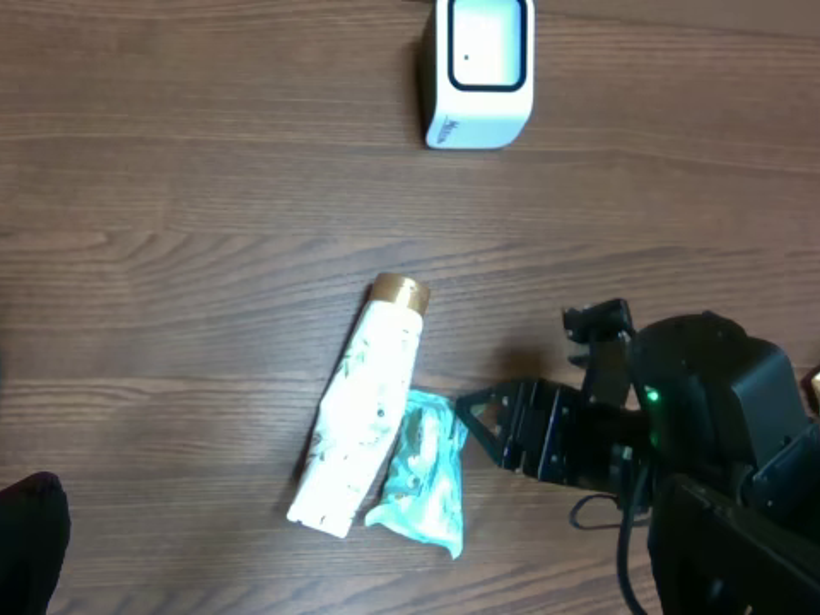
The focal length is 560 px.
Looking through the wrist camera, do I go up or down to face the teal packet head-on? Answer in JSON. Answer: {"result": "down"}
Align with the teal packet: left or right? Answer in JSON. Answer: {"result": "right"}
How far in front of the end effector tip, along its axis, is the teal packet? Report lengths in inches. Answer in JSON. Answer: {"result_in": 9.6}
